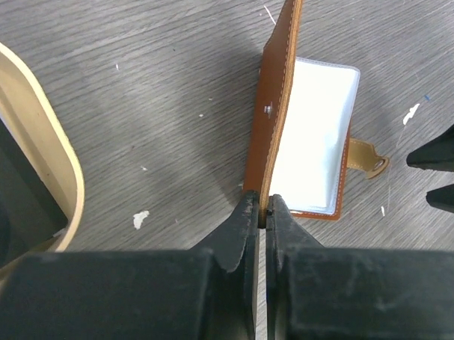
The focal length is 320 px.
If a spotlight crossed the photo starting at the left edge, would it light the oval tan tray located at x=16, y=91 after or before lighting the centre?
Answer: before
What sign is the oval tan tray located at x=16, y=91's horizontal offset from centre if leftward counts as positive, positive or negative?
Answer: positive
